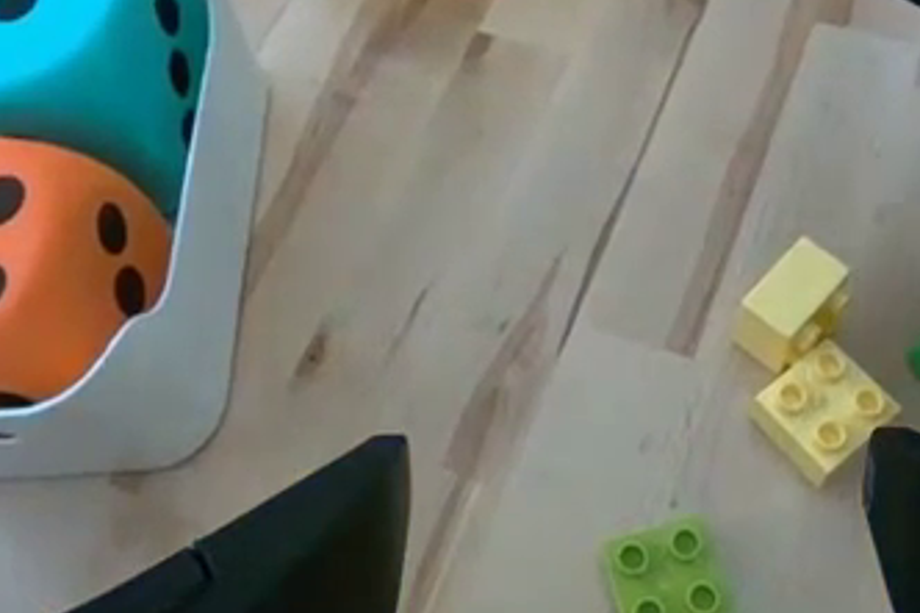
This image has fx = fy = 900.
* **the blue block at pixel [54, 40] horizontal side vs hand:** left
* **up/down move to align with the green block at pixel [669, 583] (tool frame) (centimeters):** down 10.6
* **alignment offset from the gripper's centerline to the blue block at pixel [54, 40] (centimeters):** left 17.1, then up 4.0
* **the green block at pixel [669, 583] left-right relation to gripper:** right
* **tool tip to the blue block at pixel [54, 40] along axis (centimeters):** 19.9
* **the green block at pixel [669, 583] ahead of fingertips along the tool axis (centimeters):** 11.9
